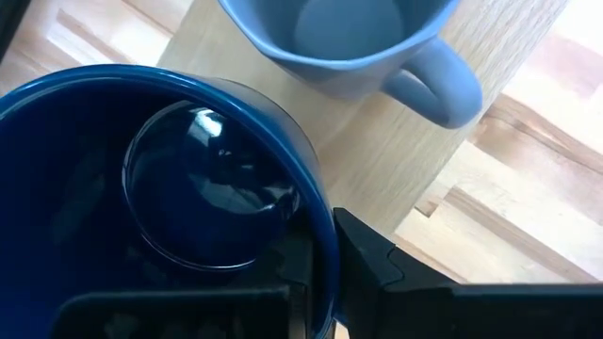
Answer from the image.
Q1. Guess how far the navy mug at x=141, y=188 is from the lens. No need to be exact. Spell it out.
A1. fifteen centimetres

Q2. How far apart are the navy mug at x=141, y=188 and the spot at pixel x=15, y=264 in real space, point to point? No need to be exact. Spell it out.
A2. six centimetres

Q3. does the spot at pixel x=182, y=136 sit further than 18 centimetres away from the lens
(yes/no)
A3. no

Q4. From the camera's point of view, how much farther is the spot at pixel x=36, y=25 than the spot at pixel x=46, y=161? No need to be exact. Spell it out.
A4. twenty-nine centimetres

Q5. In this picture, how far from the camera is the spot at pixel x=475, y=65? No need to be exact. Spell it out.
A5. eighteen centimetres

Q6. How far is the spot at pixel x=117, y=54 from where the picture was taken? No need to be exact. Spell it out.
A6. thirty-eight centimetres

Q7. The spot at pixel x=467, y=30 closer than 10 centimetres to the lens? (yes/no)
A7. no

